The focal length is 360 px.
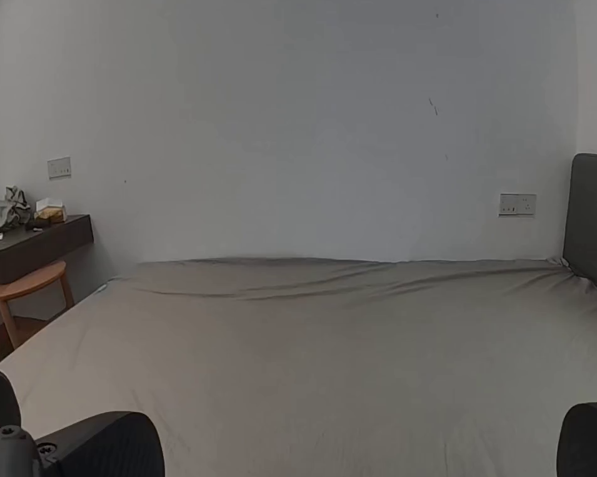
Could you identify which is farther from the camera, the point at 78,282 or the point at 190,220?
the point at 78,282

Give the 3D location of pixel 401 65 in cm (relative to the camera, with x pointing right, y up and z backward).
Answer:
(38.6, 68.7, -125.6)

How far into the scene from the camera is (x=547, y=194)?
1.29 metres

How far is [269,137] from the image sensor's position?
1412mm

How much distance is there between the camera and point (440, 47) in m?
1.21

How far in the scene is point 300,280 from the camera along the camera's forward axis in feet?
4.34

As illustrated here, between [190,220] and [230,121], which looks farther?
[190,220]

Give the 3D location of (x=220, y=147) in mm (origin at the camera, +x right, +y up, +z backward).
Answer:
(-334, 378, -1453)

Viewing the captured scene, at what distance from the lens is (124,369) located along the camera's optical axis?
0.81 m

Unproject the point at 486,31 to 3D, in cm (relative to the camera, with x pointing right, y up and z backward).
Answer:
(73.3, 86.4, -115.6)

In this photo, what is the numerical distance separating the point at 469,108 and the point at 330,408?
1223mm

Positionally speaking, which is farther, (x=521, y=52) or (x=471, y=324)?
(x=521, y=52)

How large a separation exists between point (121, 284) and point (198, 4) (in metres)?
1.22

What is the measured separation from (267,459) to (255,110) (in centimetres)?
124.1

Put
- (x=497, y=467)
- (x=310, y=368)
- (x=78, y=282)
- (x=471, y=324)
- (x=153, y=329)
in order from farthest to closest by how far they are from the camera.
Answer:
(x=78, y=282) > (x=153, y=329) > (x=471, y=324) > (x=310, y=368) > (x=497, y=467)

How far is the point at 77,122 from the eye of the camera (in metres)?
1.52

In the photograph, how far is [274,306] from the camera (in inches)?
44.47

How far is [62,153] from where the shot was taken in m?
1.57

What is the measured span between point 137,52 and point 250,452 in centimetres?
160.9

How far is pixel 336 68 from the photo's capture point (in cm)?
130.1

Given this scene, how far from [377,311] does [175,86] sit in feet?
4.02

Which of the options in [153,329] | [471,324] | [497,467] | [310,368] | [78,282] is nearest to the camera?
[497,467]

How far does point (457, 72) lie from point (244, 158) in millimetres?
940
